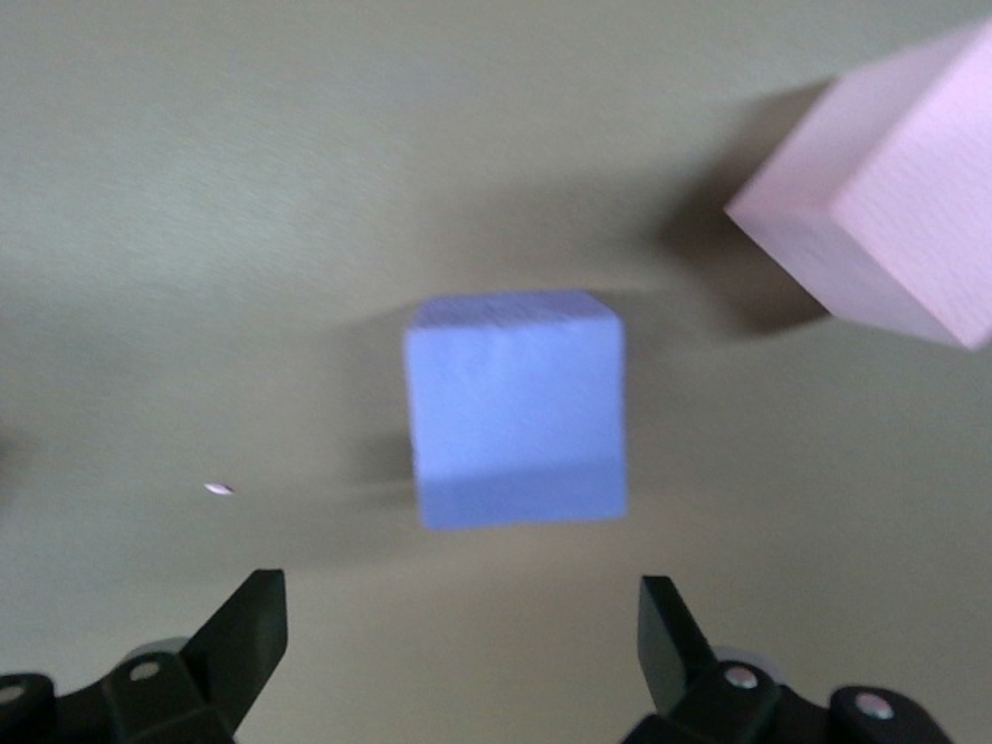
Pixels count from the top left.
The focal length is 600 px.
**If the pink block at (892, 186) and the purple block at (515, 408) traded places, would the purple block at (515, 408) end up to the left or right of the pink block at (892, 186)?**
right

**Dragging a cursor across the photo from the right edge to the left edge, which would it pass first, the pink block at (892, 186) or the purple block at (515, 408)?**
the pink block

**If a loop walks image rows from top to bottom, which of the purple block at (515, 408) or the pink block at (892, 186) does it hit first?**
the pink block

